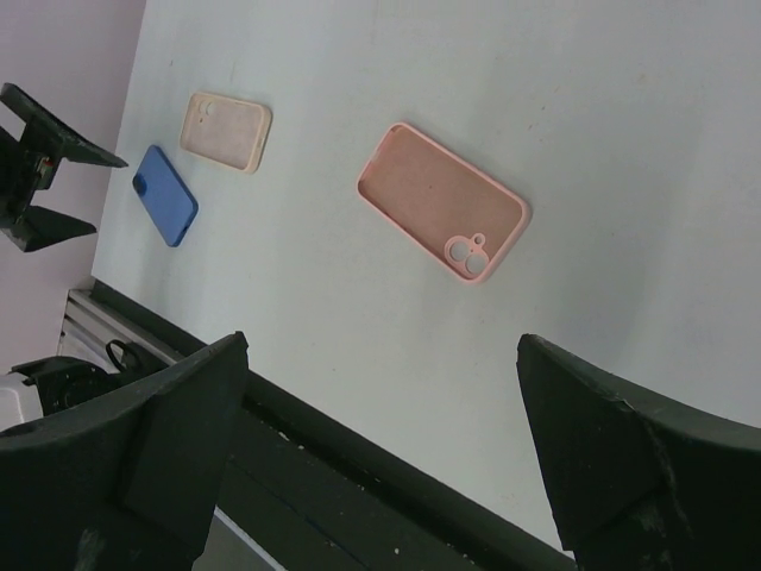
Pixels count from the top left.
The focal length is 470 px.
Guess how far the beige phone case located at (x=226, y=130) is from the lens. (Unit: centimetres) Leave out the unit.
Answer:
53.9
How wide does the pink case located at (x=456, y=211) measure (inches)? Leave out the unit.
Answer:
2.9
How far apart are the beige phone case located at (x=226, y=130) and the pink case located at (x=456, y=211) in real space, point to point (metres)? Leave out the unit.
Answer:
0.320
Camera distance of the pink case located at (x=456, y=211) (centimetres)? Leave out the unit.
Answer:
36.8
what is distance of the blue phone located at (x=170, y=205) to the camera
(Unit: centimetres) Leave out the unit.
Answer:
59.1
